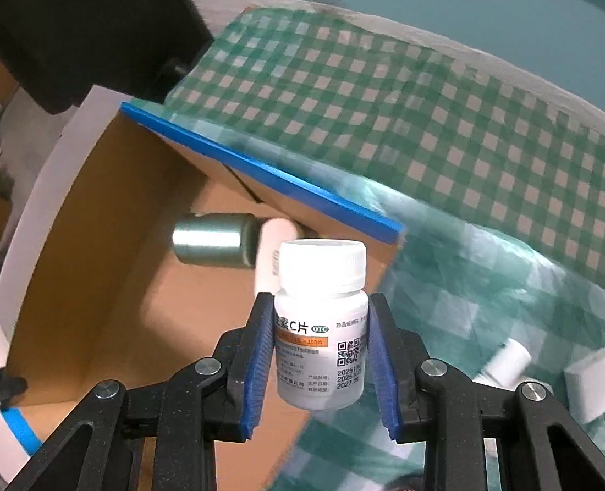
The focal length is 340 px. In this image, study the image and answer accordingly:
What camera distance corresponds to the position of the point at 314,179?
0.290 meters

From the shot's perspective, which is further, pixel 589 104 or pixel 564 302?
pixel 589 104

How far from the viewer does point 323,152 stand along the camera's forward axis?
66.6cm

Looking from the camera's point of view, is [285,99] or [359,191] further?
[285,99]

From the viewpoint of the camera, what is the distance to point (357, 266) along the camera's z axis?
0.353 ft

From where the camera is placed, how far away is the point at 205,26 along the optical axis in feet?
3.358

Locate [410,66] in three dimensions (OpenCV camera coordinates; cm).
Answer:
(23.7, -39.5, 65.0)

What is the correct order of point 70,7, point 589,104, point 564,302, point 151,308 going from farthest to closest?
point 70,7
point 589,104
point 151,308
point 564,302

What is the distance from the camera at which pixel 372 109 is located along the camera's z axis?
0.666 meters

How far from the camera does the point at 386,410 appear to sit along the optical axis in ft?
0.252

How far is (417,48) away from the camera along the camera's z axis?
0.652 m

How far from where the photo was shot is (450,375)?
75 millimetres

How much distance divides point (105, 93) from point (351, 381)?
0.480 meters

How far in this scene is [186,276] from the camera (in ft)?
0.976

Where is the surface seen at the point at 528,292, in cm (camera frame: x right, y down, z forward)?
(18.4, 4.3, 23.2)

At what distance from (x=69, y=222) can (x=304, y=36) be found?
2.480 ft

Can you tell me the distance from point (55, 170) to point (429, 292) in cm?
48.6

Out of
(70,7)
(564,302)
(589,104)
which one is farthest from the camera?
(70,7)

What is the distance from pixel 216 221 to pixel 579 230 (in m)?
0.683

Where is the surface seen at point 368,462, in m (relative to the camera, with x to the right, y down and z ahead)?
(0.051, 0.178, 0.233)

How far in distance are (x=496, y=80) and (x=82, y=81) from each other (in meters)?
1.106

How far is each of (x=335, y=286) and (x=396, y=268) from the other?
6.64 inches

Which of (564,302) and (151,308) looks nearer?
(564,302)
